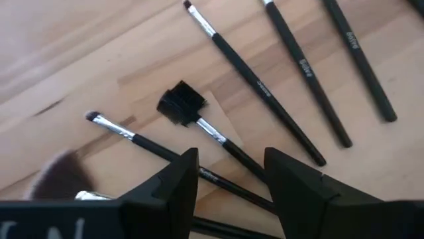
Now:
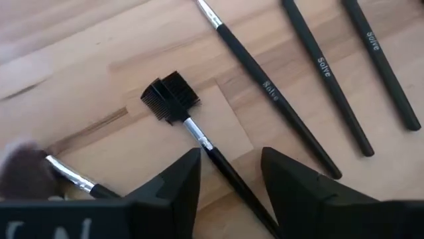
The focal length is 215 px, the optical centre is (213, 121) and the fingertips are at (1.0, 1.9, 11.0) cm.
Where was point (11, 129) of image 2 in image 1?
[44, 139]
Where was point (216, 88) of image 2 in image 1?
[210, 93]
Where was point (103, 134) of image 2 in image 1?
[118, 138]
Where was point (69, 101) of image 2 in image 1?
[88, 112]
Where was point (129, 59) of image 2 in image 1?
[136, 72]
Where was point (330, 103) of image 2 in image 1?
[313, 101]
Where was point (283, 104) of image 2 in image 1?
[273, 102]
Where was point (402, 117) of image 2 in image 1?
[380, 110]
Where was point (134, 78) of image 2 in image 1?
[141, 88]
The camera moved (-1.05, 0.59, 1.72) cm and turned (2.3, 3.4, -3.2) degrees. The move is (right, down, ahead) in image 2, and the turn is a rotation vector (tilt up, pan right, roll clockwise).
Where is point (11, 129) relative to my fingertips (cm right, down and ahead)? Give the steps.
Match in image 1: (44, 139)
Lens distortion: small, but the point shifts too little to triangulate reliably
Estimated depth ≈ 11.4 cm
Right of the camera = (x − centre x) × depth / focal length = (11 − 213) × 11.4 / 215 = -10.7 cm
Down from the camera = (y − centre y) × depth / focal length = (129 − 121) × 11.4 / 215 = 0.4 cm
Offset = (right, down, depth) − fingertips = (-10.7, 0.4, 11.4) − (1.0, 1.9, 11.0) = (-11.7, -1.5, 0.4) cm
Between the fingers? no
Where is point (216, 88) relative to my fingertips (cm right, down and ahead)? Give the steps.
Match in image 1: (210, 93)
Lens distortion: small
With the camera's turn undone = (210, 93) rotated by (-2.3, -3.4, 3.2) degrees = (199, 101)
Parallax in x = 199 − 216 = -17 px
Pixels from centre = 199 − 213 = -14 px
Depth = (focal length × move right − pixels from centre × move ahead) / parallax = (215 × (-1.05) − (-14) × 1.72) / (-17) = (-225.75 − (-24.08)) / (-17) = -201.67 / (-17) = 11.9 cm
Right of the camera = (x − centre x) × depth / focal length = (216 − 213) × 11.9 / 215 = 0.2 cm
Down from the camera = (y − centre y) × depth / focal length = (88 − 121) × 11.9 / 215 = -1.8 cm
Offset = (right, down, depth) − fingertips = (0.2, -1.8, 11.9) − (1.0, 1.9, 11.0) = (-0.8, -3.7, 0.9) cm
Between the fingers? no
